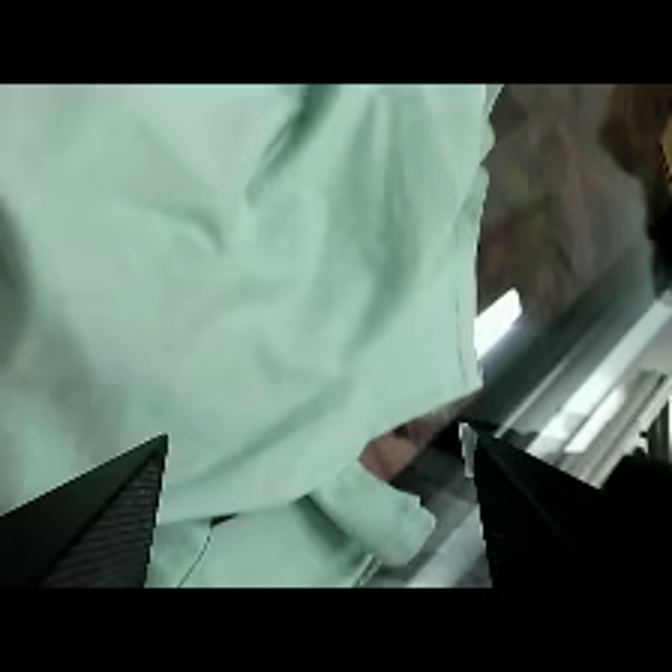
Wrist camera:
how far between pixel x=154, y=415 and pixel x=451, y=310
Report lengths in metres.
They're about 0.230 metres apart.
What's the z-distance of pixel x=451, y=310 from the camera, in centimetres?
48.1 centimetres from the camera.
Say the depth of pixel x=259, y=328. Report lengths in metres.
Roughly 0.365 metres.
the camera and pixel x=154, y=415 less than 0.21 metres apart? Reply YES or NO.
NO.
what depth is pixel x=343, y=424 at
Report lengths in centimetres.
About 40.9 centimetres from the camera.
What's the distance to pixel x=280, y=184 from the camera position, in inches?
I'd estimate 14.4 inches.
